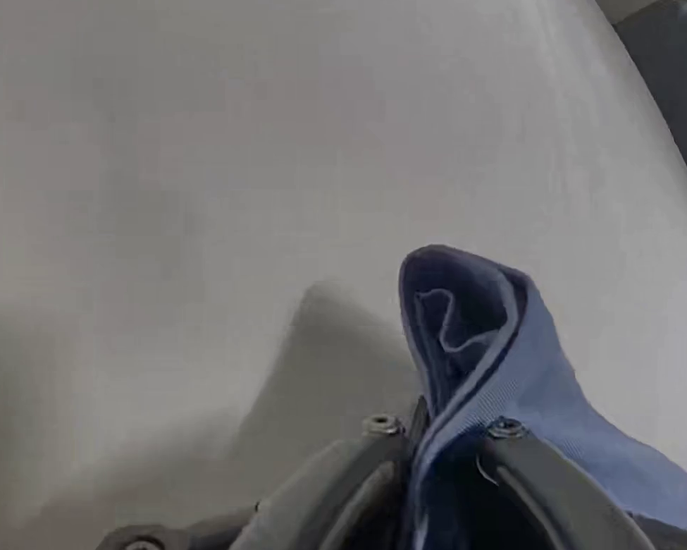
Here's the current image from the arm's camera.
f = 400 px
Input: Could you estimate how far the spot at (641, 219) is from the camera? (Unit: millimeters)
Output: 464 mm from the camera.
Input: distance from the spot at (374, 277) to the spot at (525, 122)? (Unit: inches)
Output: About 9.4 in, straight-line.
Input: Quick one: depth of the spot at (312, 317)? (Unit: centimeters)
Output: The depth is 16.4 cm.
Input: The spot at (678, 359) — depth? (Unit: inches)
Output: 16.7 in.
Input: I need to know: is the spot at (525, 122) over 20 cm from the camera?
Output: yes
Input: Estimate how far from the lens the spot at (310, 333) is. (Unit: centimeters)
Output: Maybe 16.2 cm.
